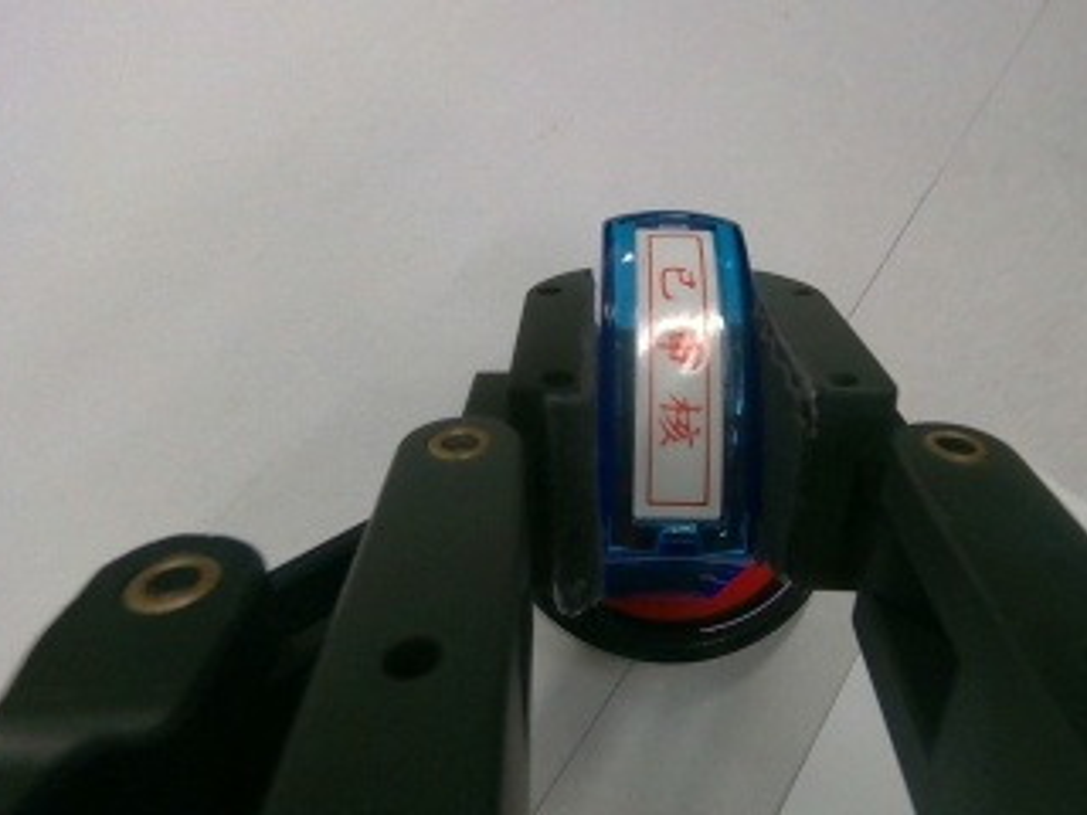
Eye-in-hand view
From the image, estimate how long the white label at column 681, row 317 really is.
around 42mm
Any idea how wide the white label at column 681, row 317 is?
around 12mm
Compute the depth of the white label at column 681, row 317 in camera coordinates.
around 103mm
